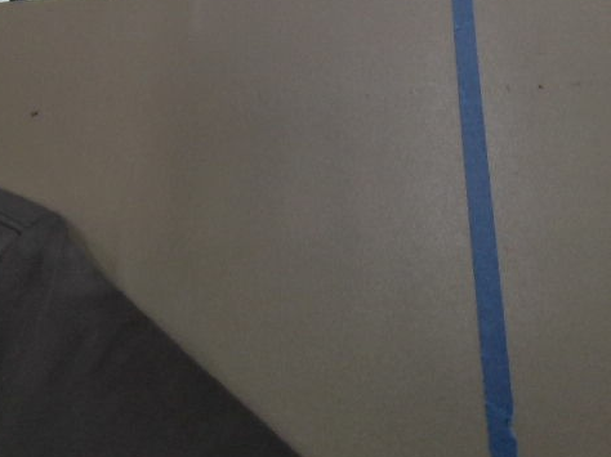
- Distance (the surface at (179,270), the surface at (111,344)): 41 millimeters
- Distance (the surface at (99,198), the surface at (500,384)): 191 millimeters
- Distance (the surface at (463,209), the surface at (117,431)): 167 millimeters
